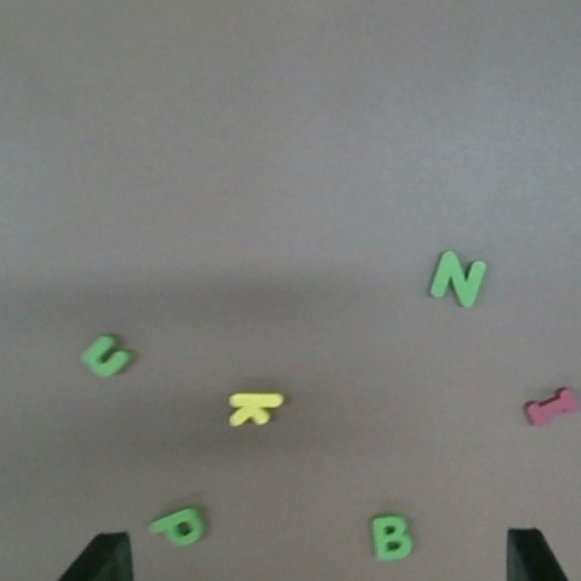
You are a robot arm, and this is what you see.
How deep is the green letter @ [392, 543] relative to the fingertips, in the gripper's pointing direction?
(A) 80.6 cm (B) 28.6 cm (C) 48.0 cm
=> B
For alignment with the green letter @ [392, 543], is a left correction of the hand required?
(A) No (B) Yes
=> A
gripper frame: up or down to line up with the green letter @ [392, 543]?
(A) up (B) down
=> B
